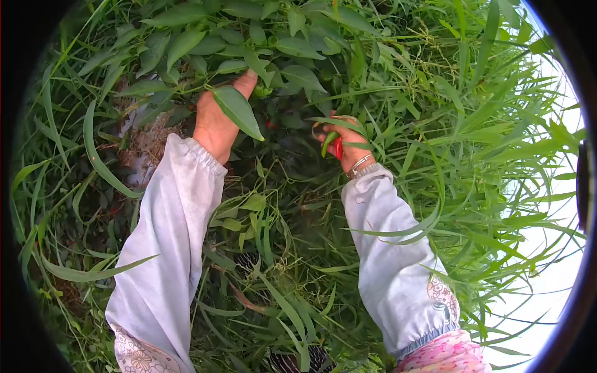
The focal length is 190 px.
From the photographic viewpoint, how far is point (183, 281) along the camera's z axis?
13.6 centimetres

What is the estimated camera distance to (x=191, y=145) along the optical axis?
16.5 cm

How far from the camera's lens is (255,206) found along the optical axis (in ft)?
1.129

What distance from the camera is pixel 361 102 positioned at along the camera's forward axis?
392 mm

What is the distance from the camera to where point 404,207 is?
0.261 m

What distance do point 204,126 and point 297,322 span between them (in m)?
0.242

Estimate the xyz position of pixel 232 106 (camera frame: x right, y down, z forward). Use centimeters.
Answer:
(-6.2, -7.3, 15.4)

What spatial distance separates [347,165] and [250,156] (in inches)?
9.74

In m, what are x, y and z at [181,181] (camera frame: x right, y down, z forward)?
(-0.106, -0.005, 0.147)

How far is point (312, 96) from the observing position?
0.957 feet

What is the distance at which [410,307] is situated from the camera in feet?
0.503

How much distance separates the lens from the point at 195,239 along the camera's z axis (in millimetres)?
161

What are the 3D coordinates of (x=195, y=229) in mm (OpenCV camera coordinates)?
(-100, 41, 158)

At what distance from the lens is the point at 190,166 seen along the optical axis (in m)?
0.155
